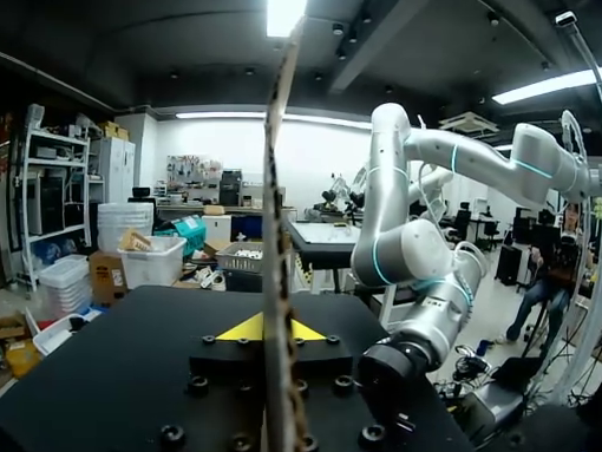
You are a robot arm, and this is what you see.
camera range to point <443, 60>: 2854 mm
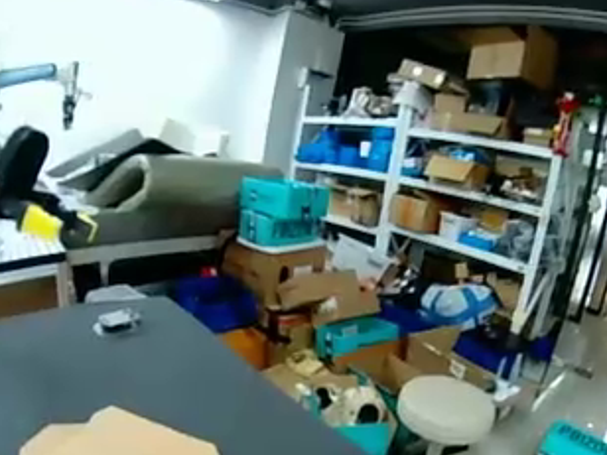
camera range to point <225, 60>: 3479 mm
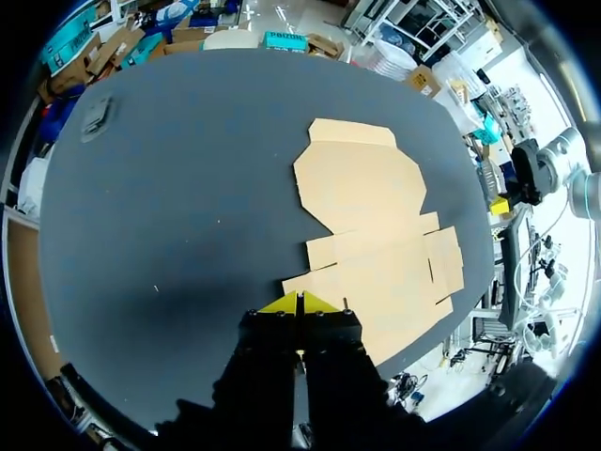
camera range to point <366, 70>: 387 mm
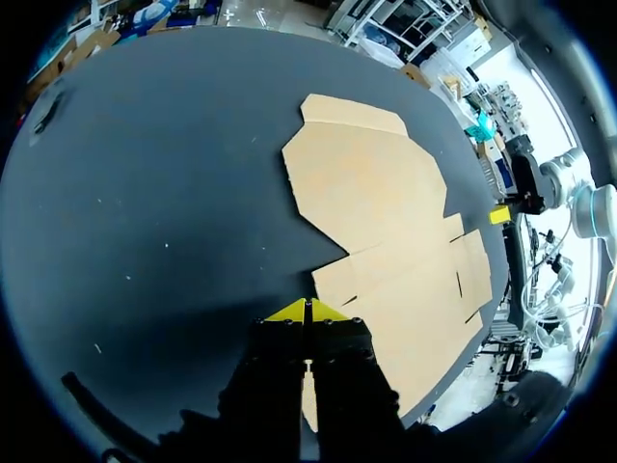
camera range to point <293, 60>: 222 mm
